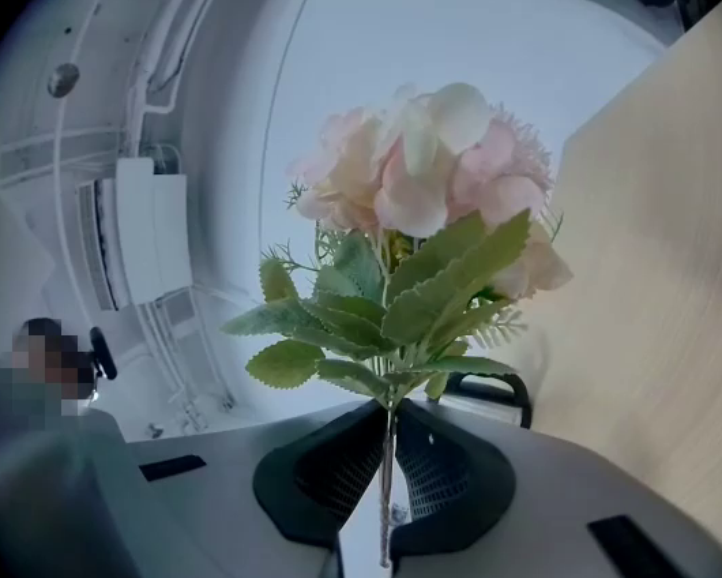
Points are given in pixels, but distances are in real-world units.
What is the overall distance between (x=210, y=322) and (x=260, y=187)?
4.847ft

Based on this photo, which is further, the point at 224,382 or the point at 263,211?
the point at 224,382

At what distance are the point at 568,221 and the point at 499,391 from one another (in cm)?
46.1

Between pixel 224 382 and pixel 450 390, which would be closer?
pixel 450 390

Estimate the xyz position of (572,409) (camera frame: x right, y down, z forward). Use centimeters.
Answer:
(32.1, 18.5, 18.7)

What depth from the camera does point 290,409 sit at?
1.73 metres

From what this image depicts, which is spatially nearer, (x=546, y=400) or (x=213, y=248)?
(x=546, y=400)

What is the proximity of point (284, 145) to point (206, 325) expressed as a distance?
1861 millimetres

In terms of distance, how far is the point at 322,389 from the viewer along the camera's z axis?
1.37m

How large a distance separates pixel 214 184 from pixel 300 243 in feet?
3.14

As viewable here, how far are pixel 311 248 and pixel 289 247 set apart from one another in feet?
0.51

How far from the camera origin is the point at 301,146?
877 millimetres

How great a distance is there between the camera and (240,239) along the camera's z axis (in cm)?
129.6

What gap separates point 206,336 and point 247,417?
3.736 feet

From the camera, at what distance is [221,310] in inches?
65.68

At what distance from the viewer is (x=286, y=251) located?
1.08 metres

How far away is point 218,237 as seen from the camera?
1.44 meters

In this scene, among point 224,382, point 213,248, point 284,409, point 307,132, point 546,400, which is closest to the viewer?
point 546,400

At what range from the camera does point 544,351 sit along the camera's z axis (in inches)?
13.22

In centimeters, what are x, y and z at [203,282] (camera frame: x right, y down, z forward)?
(-142.0, -7.0, 167.6)

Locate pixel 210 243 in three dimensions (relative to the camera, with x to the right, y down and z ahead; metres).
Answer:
(-1.240, -0.381, 1.534)

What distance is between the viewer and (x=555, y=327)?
1.059ft

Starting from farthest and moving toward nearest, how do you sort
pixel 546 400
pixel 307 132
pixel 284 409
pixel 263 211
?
pixel 284 409, pixel 263 211, pixel 307 132, pixel 546 400
